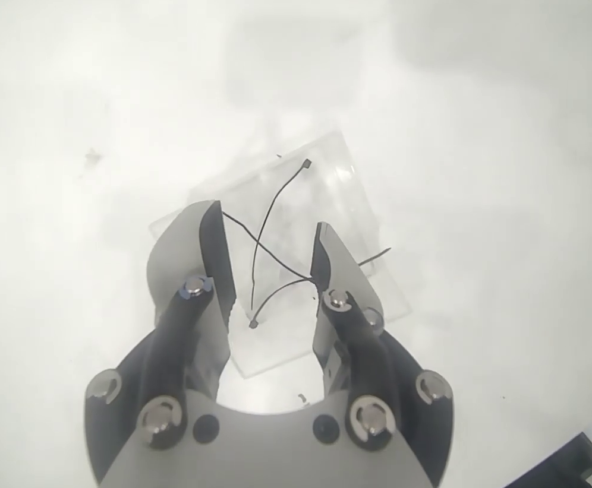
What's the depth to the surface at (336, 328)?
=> 7.4 cm, roughly.
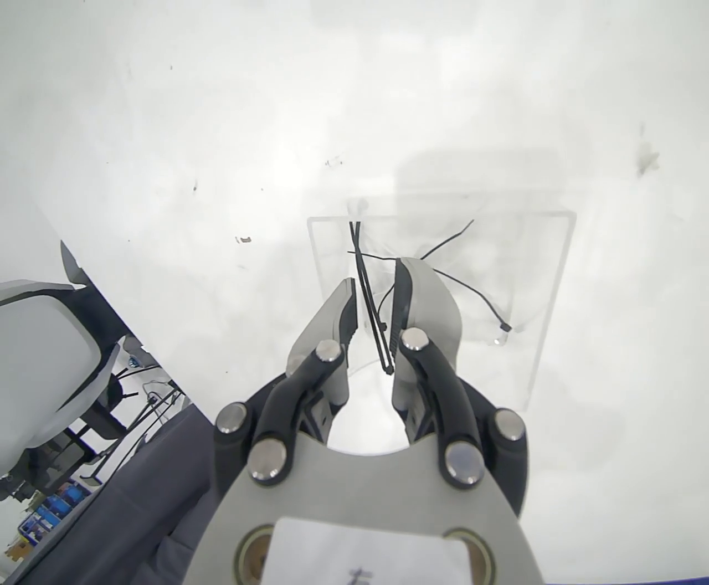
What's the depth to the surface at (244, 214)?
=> 16.2 cm, roughly.
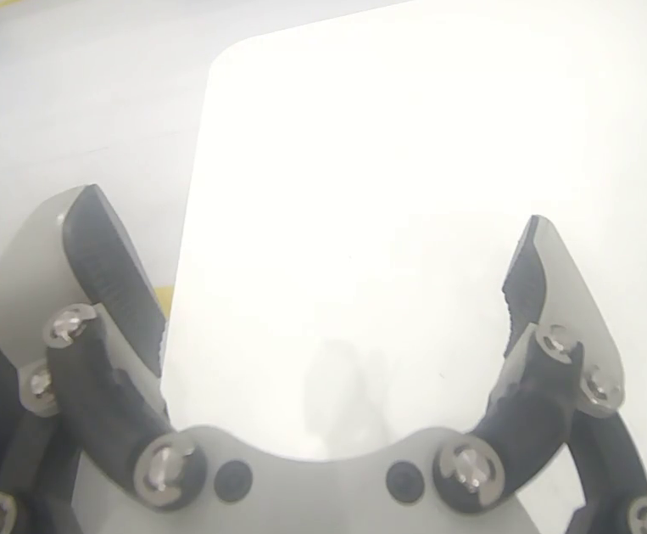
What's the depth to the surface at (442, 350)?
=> 23.7 cm, roughly.
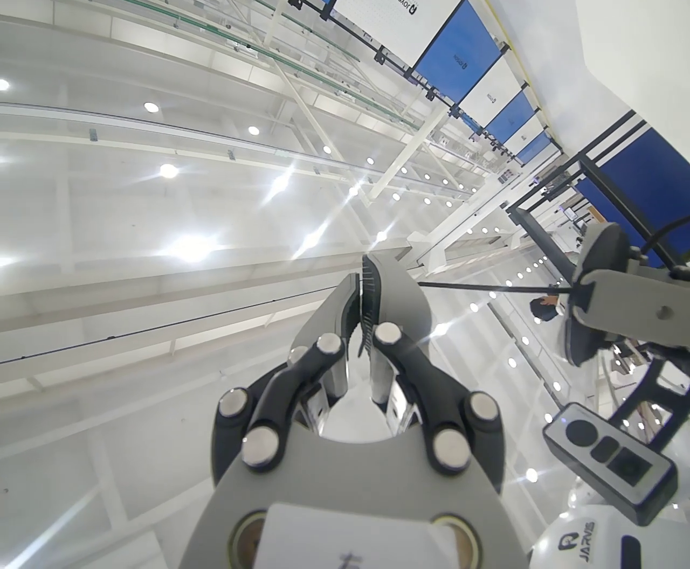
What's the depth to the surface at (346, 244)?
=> 624.7 cm, roughly.
